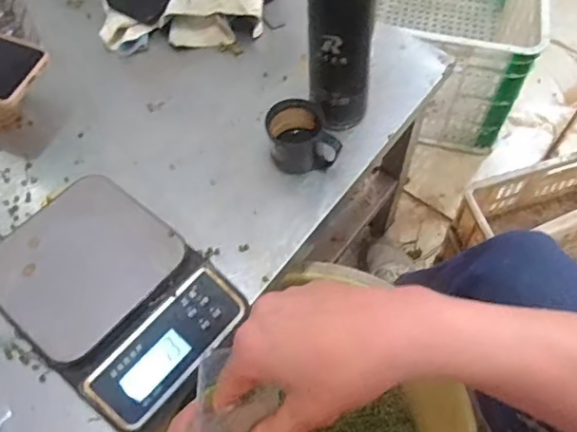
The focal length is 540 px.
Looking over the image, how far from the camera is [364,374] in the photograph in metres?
0.268

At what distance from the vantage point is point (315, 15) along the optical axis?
1.674 ft

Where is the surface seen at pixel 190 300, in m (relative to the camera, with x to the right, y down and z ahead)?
(-0.088, 0.077, 0.495)

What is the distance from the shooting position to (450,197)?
1.127 m

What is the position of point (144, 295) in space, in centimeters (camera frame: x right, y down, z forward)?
(-12.8, 7.1, 48.7)

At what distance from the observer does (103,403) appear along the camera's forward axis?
1.488ft

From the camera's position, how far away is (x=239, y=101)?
66.6 cm

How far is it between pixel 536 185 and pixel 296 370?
78.3 cm

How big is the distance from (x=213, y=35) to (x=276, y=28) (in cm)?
8.4

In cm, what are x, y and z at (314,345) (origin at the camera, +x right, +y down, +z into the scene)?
(1.3, 6.5, 27.2)

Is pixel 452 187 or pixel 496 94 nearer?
pixel 496 94

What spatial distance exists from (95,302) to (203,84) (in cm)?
32.1

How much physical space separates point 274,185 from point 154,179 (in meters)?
0.134

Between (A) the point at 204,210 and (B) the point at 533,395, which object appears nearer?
(B) the point at 533,395

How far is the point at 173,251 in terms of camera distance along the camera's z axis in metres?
0.502

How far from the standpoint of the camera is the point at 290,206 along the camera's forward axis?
0.577 m

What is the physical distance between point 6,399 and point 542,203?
85.2 centimetres

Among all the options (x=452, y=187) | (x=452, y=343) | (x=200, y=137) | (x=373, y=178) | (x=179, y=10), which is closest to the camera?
(x=452, y=343)

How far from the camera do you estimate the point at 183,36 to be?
2.333ft

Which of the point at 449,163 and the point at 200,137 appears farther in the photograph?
the point at 449,163

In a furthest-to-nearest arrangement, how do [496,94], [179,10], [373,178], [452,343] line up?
[496,94], [373,178], [179,10], [452,343]

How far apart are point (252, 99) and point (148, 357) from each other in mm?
338

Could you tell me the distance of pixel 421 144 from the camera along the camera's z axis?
4.004 feet
